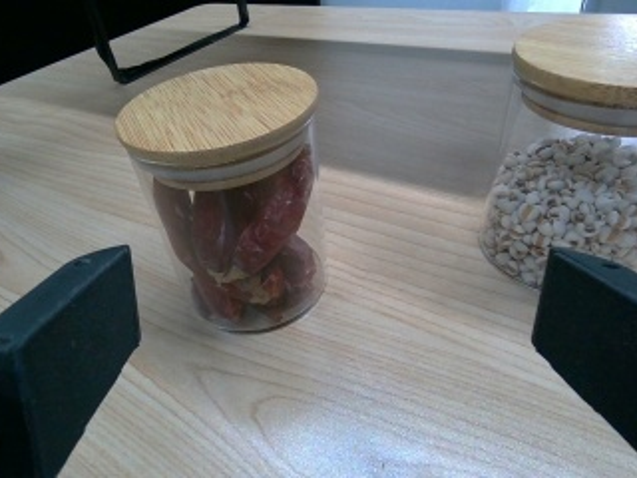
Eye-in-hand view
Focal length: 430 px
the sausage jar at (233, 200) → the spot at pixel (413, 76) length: 31.8 centimeters
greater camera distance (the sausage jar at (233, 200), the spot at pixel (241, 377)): the spot at pixel (241, 377)
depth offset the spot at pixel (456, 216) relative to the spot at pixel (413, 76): -16.4 centimeters
